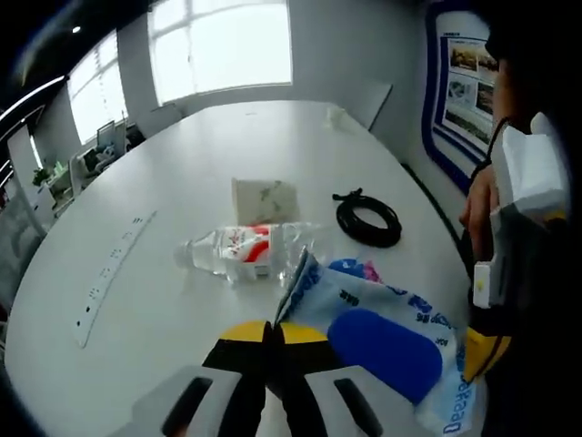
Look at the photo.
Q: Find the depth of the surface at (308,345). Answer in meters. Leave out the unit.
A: 0.077
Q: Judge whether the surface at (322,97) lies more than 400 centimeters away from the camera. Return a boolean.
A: false
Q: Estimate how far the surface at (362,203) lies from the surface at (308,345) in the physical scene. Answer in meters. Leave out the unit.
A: 0.262
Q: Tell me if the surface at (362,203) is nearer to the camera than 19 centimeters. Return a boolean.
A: false
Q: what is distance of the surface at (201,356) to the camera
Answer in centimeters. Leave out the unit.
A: 15.9
